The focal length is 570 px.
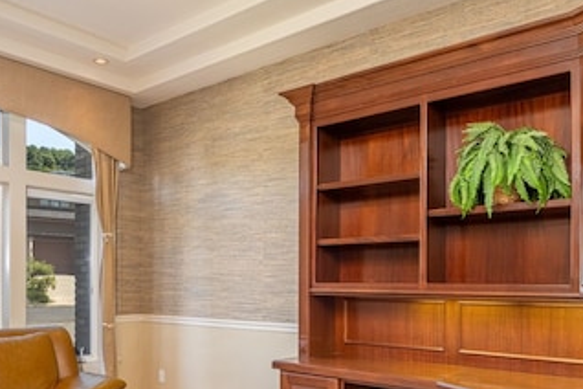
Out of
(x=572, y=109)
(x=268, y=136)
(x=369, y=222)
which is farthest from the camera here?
(x=268, y=136)

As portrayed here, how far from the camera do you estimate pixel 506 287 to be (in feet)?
9.89

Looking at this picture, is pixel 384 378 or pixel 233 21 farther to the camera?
pixel 233 21

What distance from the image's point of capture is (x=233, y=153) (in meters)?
4.89

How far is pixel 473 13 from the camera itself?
12.3 ft

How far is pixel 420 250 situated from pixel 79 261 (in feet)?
10.8

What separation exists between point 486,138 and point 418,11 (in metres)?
1.24

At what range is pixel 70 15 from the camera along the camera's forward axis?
4.30 m

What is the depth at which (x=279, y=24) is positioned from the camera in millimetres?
4284

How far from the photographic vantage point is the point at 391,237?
3.46 meters

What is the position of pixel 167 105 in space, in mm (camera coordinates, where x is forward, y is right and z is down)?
(5540, -1196, -829)

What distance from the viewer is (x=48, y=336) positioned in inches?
159

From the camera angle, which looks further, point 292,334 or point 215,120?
point 215,120

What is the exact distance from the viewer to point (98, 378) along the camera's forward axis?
386cm

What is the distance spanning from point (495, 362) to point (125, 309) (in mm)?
3450

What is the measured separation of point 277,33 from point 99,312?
289 cm

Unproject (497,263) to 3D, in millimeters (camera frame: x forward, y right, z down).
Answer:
(3347, 1186, 411)

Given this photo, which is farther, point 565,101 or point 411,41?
point 411,41

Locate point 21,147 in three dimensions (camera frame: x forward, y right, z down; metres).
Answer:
(4.73, -2.27, -0.38)

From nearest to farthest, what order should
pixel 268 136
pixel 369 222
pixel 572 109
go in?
pixel 572 109 < pixel 369 222 < pixel 268 136

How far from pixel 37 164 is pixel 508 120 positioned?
374 cm

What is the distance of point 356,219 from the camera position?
3.96 meters

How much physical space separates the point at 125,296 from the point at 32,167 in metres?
1.45
